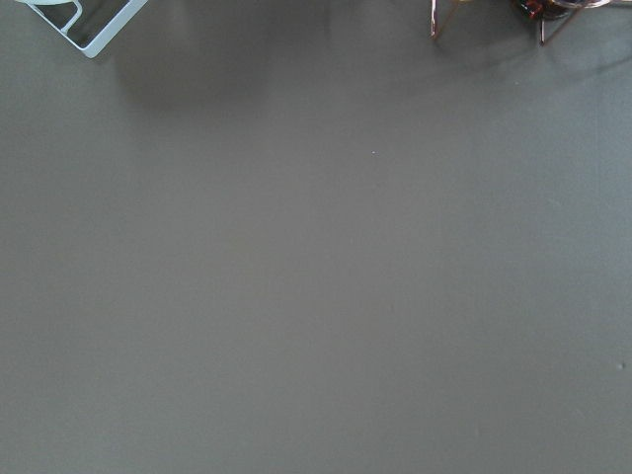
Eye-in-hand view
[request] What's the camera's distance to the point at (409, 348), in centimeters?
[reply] Depth: 35.8 cm.
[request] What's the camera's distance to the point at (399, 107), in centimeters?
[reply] Depth: 37.2 cm.
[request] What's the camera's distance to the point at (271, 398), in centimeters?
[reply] Depth: 35.5 cm.
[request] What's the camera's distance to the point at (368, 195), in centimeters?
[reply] Depth: 36.7 cm.
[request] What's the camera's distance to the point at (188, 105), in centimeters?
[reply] Depth: 37.2 cm.
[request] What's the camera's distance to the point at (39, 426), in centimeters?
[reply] Depth: 35.4 cm.
